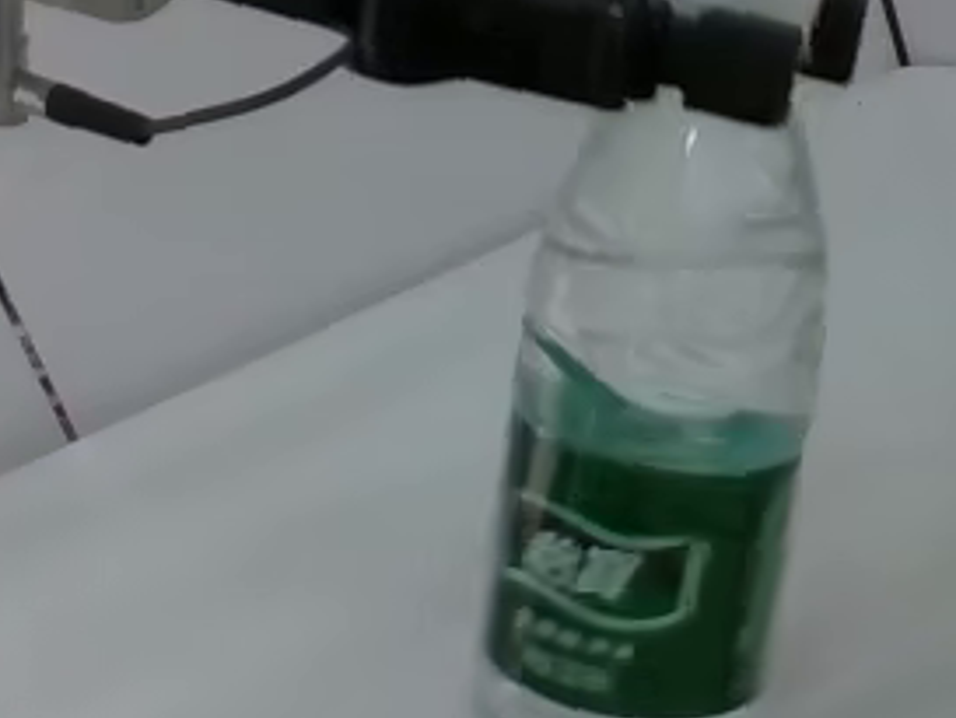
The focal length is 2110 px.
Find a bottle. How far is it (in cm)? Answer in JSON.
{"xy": [670, 362], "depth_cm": 39.5}
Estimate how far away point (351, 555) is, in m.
0.647
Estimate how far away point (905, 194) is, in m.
0.798
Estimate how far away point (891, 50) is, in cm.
95.9
